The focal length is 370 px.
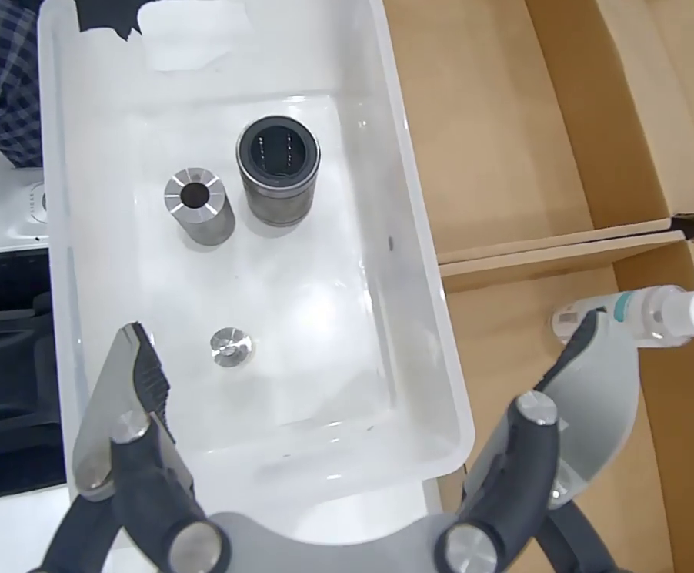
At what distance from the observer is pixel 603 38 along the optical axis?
29.5 centimetres

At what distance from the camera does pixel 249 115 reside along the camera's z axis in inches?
12.00

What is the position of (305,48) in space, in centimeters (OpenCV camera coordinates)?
(-3.1, -17.3, 26.7)

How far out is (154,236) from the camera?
278mm

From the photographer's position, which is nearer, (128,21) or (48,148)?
(48,148)

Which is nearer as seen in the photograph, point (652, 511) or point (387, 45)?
point (387, 45)

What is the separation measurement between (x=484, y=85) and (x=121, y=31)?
293 mm

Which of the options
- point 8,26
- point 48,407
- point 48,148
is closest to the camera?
point 48,148

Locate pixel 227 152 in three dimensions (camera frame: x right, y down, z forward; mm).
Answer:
(-98, -107, 297)

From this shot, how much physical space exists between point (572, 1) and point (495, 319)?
0.295m

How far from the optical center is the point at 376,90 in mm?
236

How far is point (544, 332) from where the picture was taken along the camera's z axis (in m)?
0.308

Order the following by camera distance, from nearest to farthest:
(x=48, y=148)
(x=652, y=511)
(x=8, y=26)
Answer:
(x=48, y=148), (x=652, y=511), (x=8, y=26)

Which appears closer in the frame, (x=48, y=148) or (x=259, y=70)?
(x=48, y=148)

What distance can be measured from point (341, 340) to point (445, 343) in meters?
0.105

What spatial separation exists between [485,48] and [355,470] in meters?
0.384

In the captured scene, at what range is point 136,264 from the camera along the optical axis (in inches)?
10.71

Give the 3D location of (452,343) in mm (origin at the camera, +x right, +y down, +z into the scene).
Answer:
(56, 31, 199)

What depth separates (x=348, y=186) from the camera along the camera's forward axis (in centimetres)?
30.6

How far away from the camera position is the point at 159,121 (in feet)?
0.960

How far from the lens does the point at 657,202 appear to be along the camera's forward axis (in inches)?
10.83

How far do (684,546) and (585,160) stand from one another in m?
0.354

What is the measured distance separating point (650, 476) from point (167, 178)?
1.585 ft
